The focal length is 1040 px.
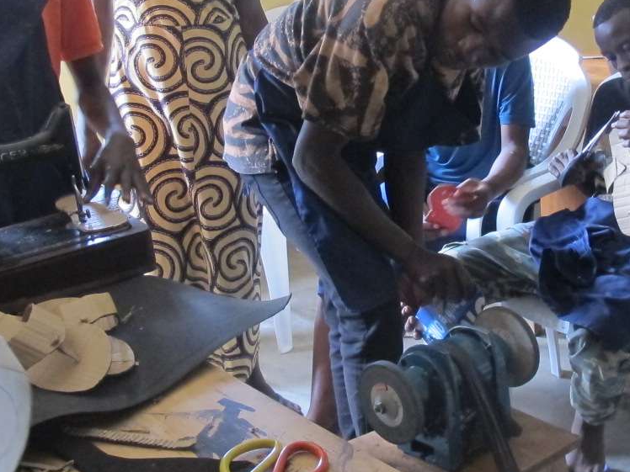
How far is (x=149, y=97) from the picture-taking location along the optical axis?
93.4 inches

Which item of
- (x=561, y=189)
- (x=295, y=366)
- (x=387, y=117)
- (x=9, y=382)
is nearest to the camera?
(x=9, y=382)

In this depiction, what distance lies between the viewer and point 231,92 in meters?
2.12

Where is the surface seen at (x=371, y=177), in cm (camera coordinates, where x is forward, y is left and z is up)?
(200, -11, 11)

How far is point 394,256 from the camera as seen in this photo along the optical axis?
6.03 ft

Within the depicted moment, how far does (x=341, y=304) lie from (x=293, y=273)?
2028 mm

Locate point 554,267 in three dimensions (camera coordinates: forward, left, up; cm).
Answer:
(232, -54, -7)

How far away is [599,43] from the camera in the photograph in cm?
248

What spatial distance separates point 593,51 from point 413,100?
11.3 feet

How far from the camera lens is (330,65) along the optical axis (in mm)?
1616

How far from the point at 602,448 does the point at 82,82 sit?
1.45 m

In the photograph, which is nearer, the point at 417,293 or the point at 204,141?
the point at 417,293

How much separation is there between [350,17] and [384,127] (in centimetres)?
28

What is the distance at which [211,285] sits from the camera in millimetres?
2437

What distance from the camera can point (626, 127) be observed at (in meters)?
2.33

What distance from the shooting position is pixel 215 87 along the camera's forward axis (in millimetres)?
2360

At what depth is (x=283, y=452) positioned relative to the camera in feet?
3.95

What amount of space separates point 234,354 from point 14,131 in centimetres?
81

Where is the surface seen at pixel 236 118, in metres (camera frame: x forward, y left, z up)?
(2.03, 0.15, 0.23)

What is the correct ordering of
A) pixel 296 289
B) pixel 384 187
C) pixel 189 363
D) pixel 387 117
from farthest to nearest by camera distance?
pixel 296 289
pixel 384 187
pixel 387 117
pixel 189 363

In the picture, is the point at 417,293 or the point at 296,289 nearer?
the point at 417,293

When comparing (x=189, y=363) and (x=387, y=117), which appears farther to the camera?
(x=387, y=117)

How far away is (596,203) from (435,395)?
4.33 feet
